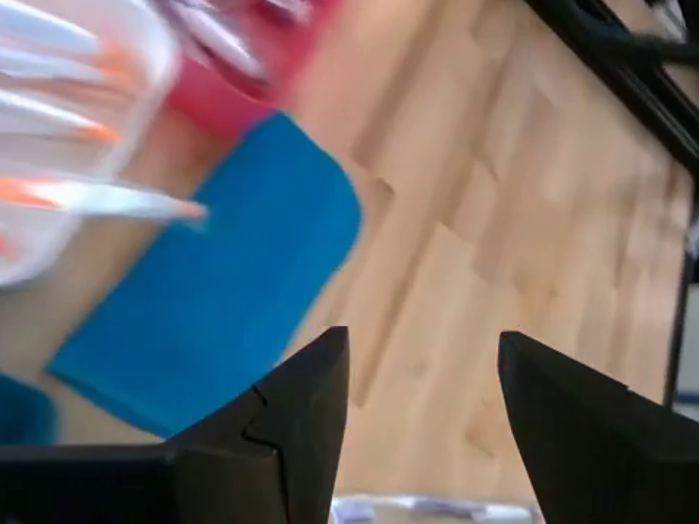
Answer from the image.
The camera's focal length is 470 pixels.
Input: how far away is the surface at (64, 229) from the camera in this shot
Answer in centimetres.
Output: Approximately 18.9 cm.
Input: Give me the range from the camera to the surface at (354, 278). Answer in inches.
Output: Approximately 13.0 in.
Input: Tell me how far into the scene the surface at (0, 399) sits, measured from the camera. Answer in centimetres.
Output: Approximately 23.0 cm.
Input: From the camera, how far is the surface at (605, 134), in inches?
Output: Approximately 19.4 in.
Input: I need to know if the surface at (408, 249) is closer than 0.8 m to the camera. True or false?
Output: True.
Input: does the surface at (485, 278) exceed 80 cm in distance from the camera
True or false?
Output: False.
